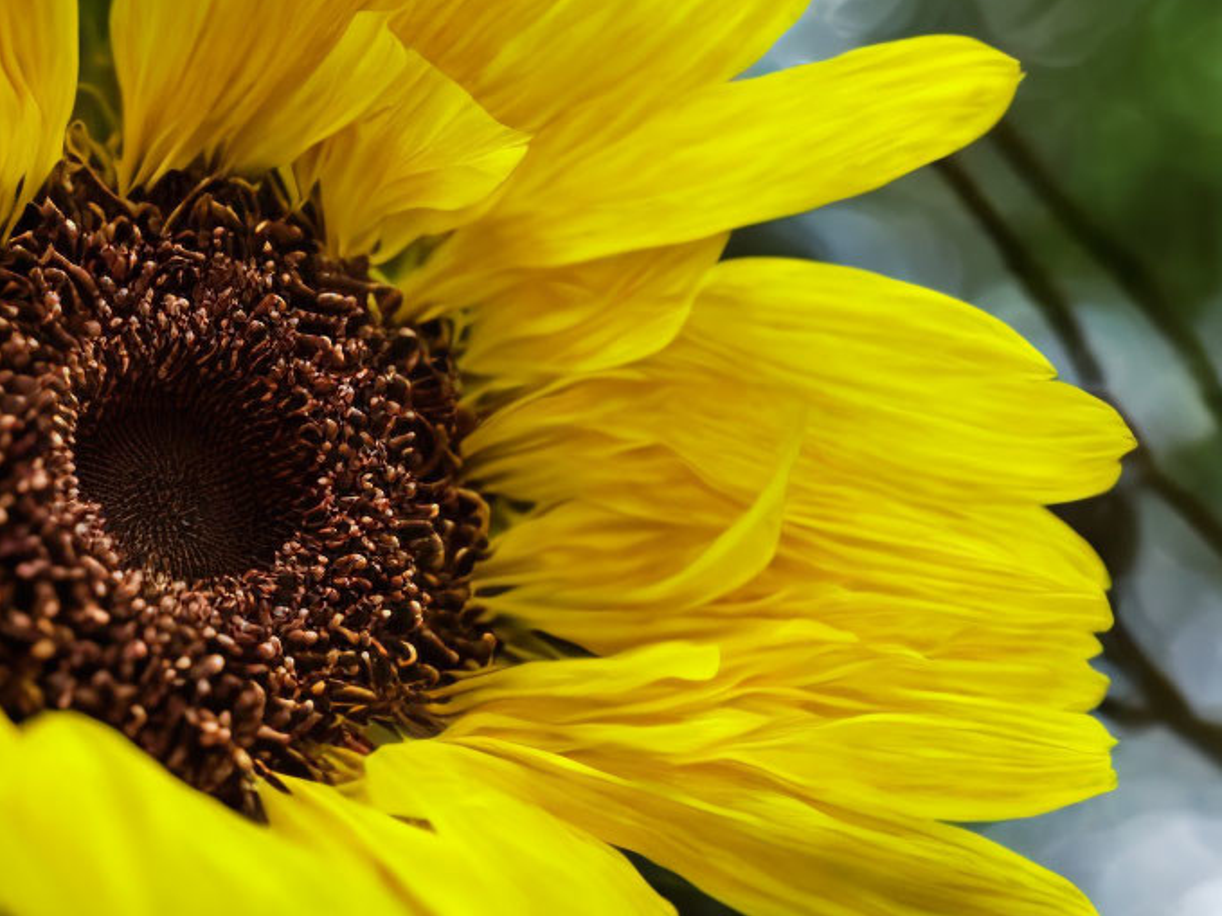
In this image, the depth of the long yellow petal located at (740,155) is roughly 0.266 m.
Looking through the camera, the yellow petal located at (803,720) is about 0.257 m away.
The estimated depth of the spot at (832,360) from the camera is 0.271 m.
In camera coordinates, the textured brown disc has a depth of 0.282 m.
The spot at (76,207) has a depth from the camera of 0.271 m.
The camera sees the spot at (1109,240) at a depth of 0.324 m.
From where the picture was taken, the spot at (609,529) is about 0.287 m away.
